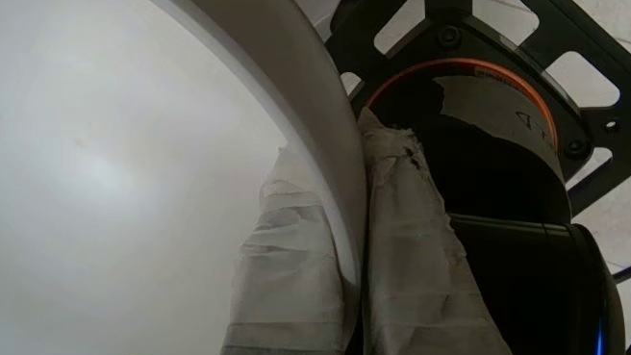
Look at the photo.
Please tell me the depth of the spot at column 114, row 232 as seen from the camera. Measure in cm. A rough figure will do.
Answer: 17 cm
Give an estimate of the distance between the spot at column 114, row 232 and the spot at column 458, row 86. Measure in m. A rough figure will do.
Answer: 0.16 m
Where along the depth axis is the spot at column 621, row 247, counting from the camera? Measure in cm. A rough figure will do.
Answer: 86 cm
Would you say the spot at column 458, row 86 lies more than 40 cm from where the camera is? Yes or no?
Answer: No
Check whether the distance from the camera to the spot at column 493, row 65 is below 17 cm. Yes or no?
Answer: No
